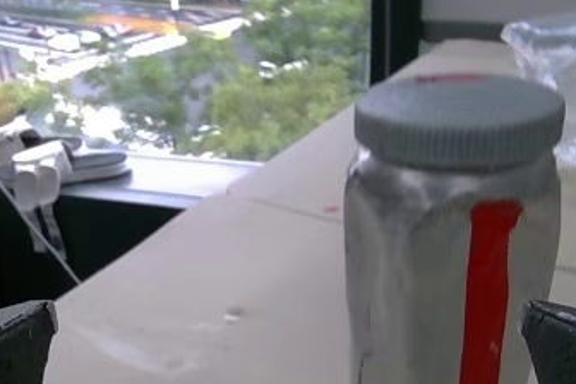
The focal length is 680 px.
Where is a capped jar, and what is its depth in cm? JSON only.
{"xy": [453, 278], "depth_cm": 15.5}
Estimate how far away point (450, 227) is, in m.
0.149
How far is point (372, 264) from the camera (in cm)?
16.6
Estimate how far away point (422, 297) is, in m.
0.160
